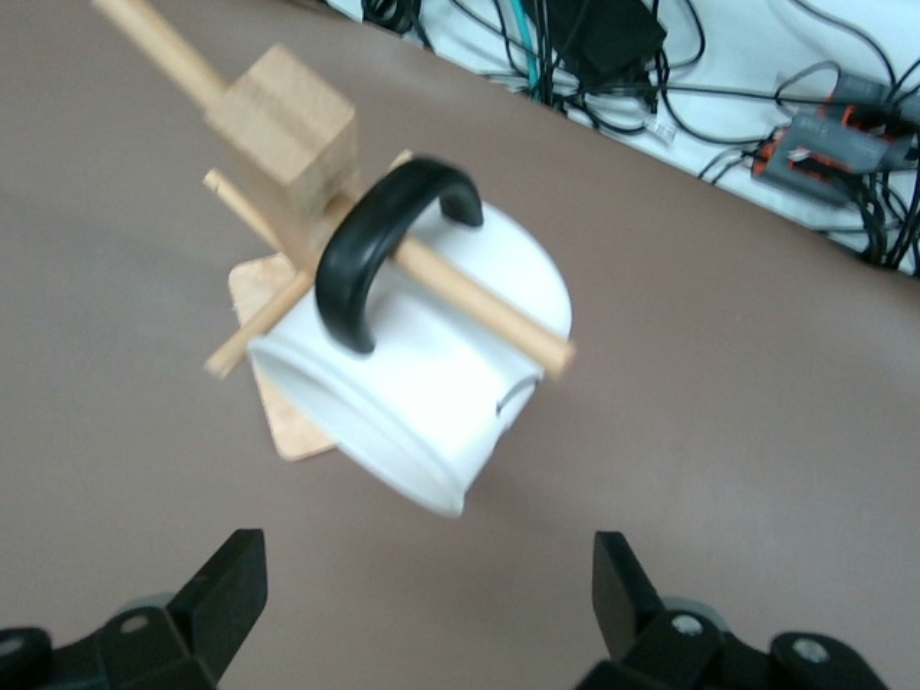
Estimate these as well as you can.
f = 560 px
**Looking at the image, is the black handle situated on the gripper's left or right?**
Left.

